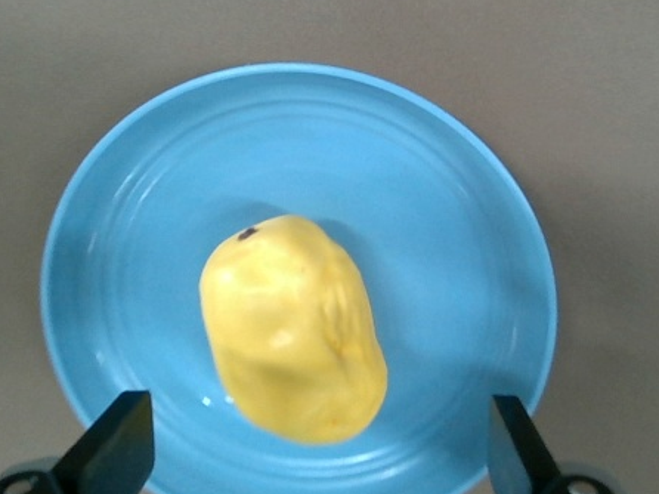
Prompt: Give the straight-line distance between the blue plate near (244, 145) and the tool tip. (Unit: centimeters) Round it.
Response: 10cm

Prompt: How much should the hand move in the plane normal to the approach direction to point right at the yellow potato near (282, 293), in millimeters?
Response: left by 16mm, then up by 25mm

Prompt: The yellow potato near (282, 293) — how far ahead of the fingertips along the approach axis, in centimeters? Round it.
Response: 3cm

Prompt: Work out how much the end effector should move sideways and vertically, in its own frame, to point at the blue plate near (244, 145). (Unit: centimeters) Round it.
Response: left by 3cm, then up by 7cm

